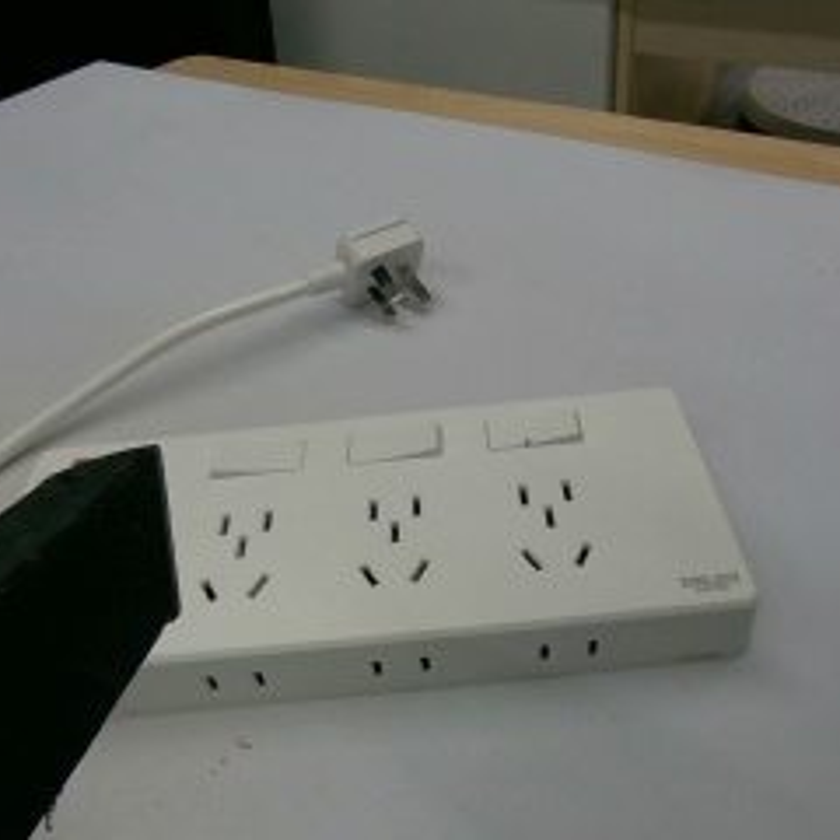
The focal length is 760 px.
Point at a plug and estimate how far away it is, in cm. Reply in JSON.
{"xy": [383, 250], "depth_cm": 32.1}
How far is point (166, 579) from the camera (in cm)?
8.9
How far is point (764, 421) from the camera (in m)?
0.269
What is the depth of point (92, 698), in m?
0.075
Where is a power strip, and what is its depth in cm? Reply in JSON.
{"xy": [460, 547], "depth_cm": 20.9}
